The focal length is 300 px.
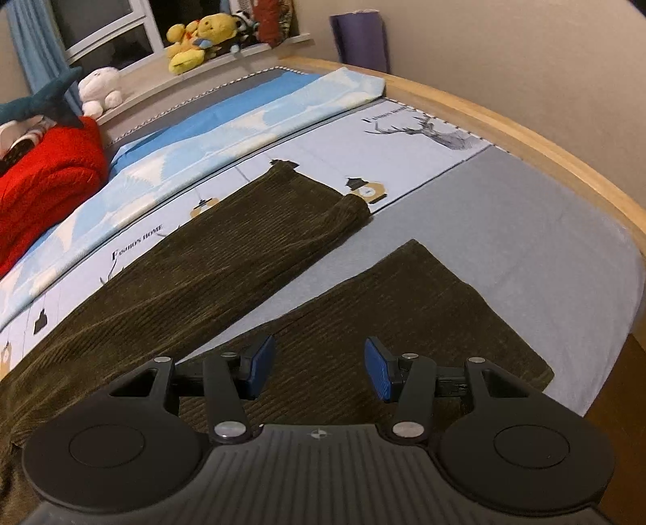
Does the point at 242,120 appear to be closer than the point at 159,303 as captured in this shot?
No

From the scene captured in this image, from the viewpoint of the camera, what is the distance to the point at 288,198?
0.485 meters

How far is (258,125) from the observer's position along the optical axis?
0.723 metres

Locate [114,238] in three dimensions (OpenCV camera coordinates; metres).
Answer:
(-0.439, -0.071, 0.538)

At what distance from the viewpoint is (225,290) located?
1.186 feet

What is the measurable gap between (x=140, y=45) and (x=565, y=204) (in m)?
2.349

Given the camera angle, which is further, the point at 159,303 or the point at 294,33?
the point at 294,33

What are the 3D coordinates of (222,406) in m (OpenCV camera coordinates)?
(-0.023, 0.033, 0.065)

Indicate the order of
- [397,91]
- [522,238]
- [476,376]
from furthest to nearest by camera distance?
[397,91]
[522,238]
[476,376]

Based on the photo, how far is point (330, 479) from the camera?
44mm

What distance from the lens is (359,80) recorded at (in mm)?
734

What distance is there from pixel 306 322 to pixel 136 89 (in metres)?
1.437

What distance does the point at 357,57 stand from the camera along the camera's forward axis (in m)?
1.018

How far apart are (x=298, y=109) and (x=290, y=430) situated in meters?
0.821

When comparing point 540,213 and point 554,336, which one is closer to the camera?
point 554,336

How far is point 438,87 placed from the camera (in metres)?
0.958

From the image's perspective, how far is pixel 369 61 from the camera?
1033 mm

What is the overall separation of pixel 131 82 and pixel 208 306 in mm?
1582

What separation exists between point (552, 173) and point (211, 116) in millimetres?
953

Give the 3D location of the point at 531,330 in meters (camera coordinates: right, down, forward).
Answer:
(0.231, 0.065, 0.267)

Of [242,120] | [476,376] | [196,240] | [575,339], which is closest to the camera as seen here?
[476,376]

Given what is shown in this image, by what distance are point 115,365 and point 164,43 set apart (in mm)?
2143

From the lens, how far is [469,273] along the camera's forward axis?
0.333m
